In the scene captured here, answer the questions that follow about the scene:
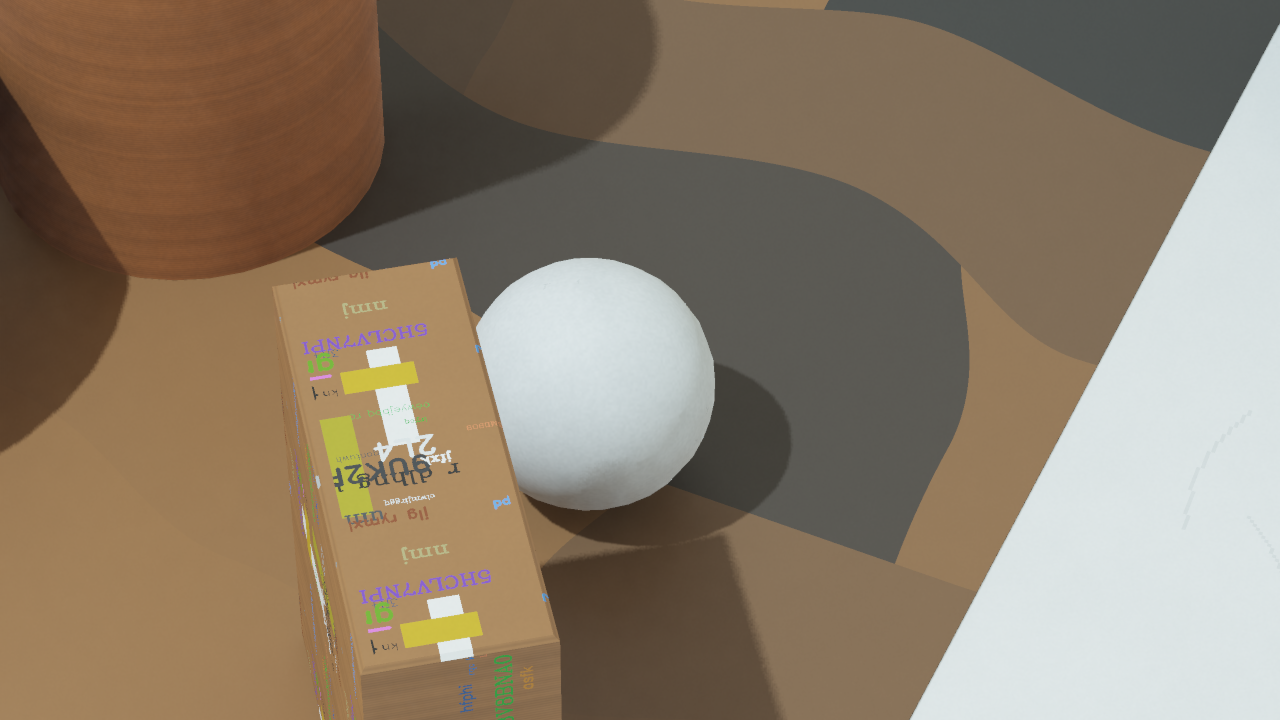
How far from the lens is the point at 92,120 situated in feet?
2.534

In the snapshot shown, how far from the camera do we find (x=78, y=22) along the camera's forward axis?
75.5 centimetres

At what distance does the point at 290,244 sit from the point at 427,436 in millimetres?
150

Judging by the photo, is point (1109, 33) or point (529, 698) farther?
point (1109, 33)

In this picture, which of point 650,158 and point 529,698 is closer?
point 529,698

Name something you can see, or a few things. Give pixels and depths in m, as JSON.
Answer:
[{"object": "box", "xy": [408, 506], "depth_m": 0.649}]

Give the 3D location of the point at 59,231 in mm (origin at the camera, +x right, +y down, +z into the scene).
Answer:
(-105, -23, 800)

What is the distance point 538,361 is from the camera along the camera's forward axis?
0.733 meters

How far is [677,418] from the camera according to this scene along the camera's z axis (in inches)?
29.05

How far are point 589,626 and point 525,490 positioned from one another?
0.083 ft

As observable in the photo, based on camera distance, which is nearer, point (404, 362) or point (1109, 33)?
point (404, 362)

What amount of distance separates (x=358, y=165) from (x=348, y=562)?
0.579 ft

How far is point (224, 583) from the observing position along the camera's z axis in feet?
2.461

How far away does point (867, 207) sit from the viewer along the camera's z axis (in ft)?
2.662

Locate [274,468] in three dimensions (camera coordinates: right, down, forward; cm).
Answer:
(-6.3, 1.9, 76.8)

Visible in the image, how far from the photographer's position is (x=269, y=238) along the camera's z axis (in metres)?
0.797

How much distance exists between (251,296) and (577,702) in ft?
0.361

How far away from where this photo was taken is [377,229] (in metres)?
0.807
